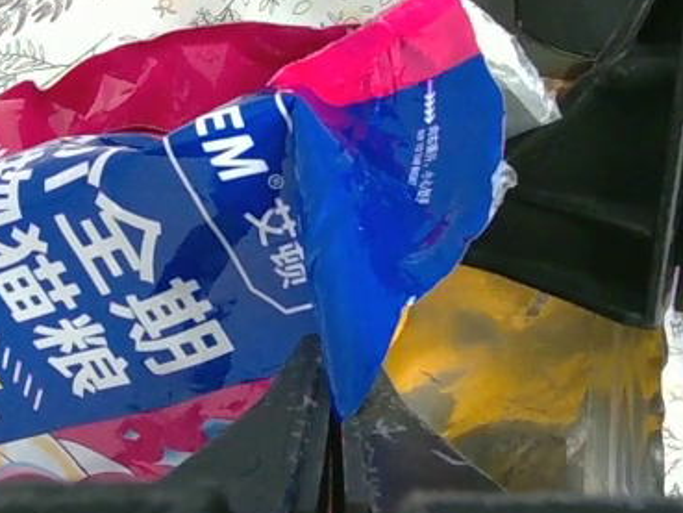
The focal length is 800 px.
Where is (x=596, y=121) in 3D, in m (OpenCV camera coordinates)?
(0.064, -0.034, 0.198)

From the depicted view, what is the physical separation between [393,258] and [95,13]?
1.033 feet

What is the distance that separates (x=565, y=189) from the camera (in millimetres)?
208

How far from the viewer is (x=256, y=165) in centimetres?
14.7

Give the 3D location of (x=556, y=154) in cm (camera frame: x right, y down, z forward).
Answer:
(5.6, -2.7, 20.7)

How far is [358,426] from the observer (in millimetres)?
97

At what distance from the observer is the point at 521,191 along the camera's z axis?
0.216 metres

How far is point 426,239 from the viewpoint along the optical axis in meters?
0.134

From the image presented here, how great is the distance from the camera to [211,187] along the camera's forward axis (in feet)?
0.490

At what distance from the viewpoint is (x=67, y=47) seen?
1.279 feet

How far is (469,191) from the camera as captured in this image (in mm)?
136

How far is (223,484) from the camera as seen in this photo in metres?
0.080

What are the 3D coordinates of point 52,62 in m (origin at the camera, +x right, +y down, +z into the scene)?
(-0.141, -0.095, 0.389)
